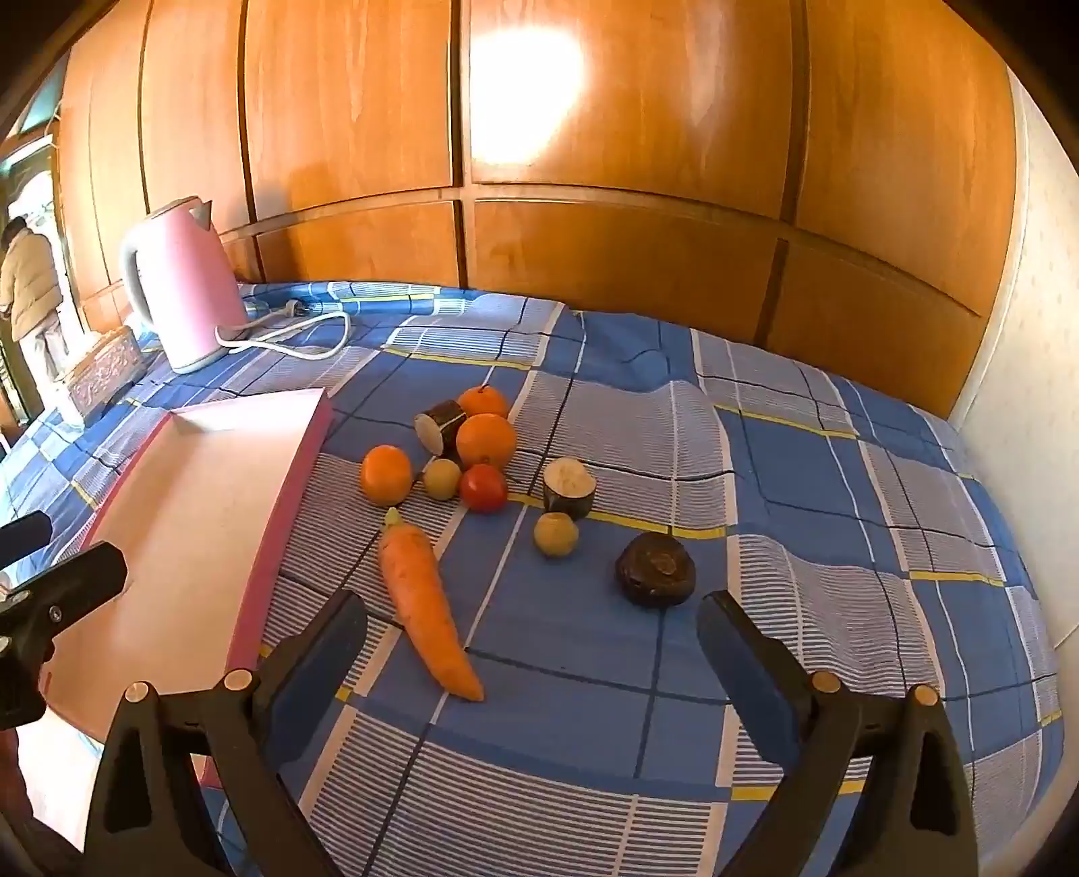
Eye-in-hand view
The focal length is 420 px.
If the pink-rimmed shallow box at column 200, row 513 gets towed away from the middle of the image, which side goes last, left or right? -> Right.
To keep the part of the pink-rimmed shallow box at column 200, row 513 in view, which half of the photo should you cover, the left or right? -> Right.
